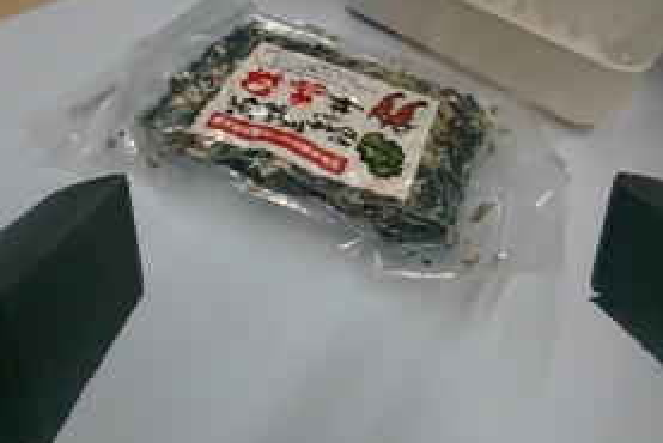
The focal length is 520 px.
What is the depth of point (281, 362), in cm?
21.2
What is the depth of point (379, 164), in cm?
27.2
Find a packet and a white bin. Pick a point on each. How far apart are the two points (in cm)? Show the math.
Packet: at (240, 96), depth ≈ 29.3 cm
White bin: at (558, 15), depth ≈ 42.6 cm
Offset in the image plane ≈ 25.9 cm
Depth offset = 42.6 - 29.3 = 13.3 cm
Total distance = √(offset in the image plane² + depth offset²) = √(25.9² + 13.3²) = 29.1 cm
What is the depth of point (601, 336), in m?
0.24
